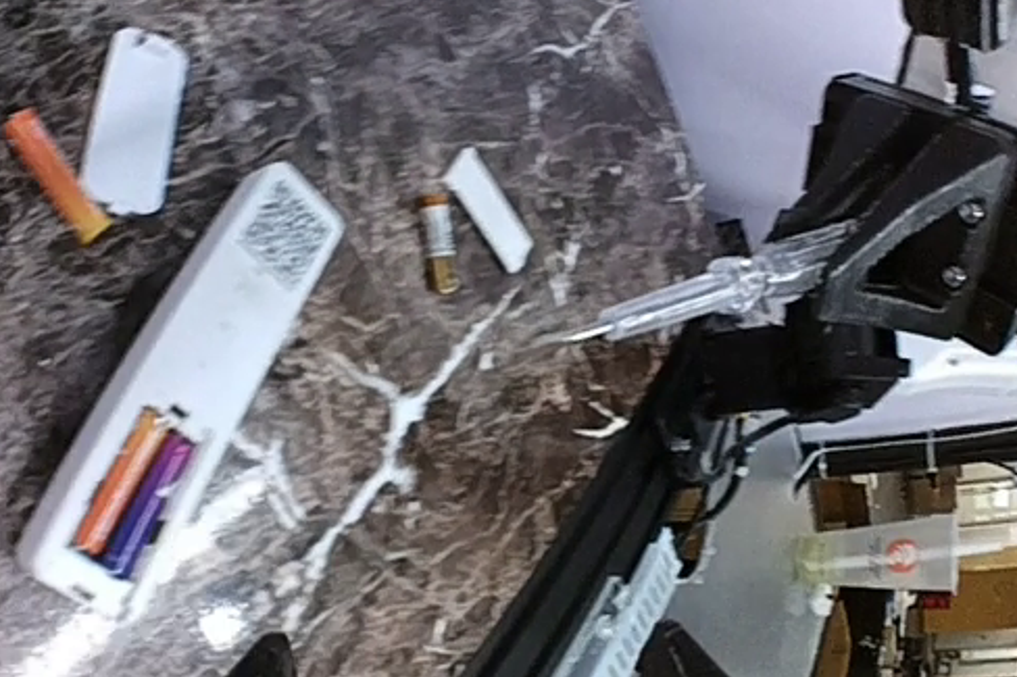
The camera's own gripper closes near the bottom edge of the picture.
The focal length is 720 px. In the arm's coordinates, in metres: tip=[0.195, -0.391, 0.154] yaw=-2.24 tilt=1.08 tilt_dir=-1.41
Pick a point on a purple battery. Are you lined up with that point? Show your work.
Purple battery: pixel (132, 536)
Spot straight below the gripper: (118, 572)
Gap right in the image ≈ 0.004 m
Gap up in the image ≈ 0.011 m
Image right, in the arm's axes = (cos(yaw), sin(yaw)) = (cos(-2.24), sin(-2.24)) = (-0.620, -0.784)
Image up, in the arm's axes = (-sin(yaw), cos(yaw)) = (0.784, -0.620)
Move = gap right × image right + gap up × image up = 0.004 × (-0.620, -0.784) + 0.011 × (0.784, -0.620) = (0.006, -0.010) m
Goal = tip + move = (0.195, -0.391) + (0.006, -0.010) = (0.201, -0.401) m
Length of the move = √(0.006² + (-0.010)²) = 0.012 m
Lined up (within 0.02 m)? 0.012 < 0.02, so yes
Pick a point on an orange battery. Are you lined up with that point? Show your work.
Orange battery: pixel (26, 134)
Spot straight below the gripper: (118, 572)
Gap right in the image ≈ -0.038 m
Gap up in the image ≈ 0.116 m
Image right, in the arm's axes = (cos(yaw), sin(yaw)) = (cos(-2.24), sin(-2.24)) = (-0.620, -0.784)
Image up, in the arm's axes = (-sin(yaw), cos(yaw)) = (0.784, -0.620)
Move = gap right × image right + gap up × image up = -0.038 × (-0.620, -0.784) + 0.116 × (0.784, -0.620) = (0.115, -0.042) m
Goal = tip + move = (0.195, -0.391) + (0.115, -0.042) = (0.310, -0.433) m
Length of the move = √(0.115² + (-0.042)²) = 0.122 m
Lined up (within 0.02 m)? 0.122 ≥ 0.02, so no
